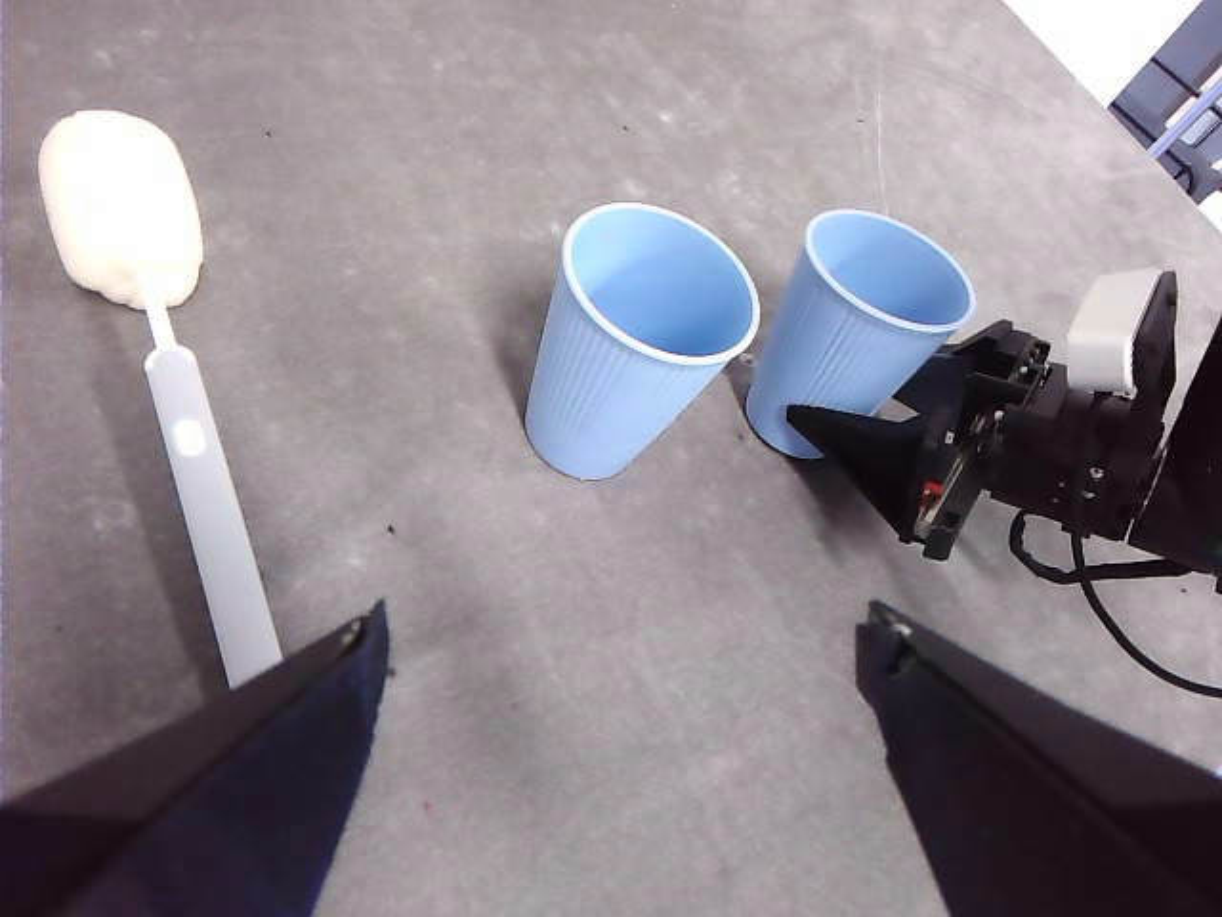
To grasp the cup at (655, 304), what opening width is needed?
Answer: 0.074 m
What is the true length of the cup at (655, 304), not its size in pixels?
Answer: 0.117 m
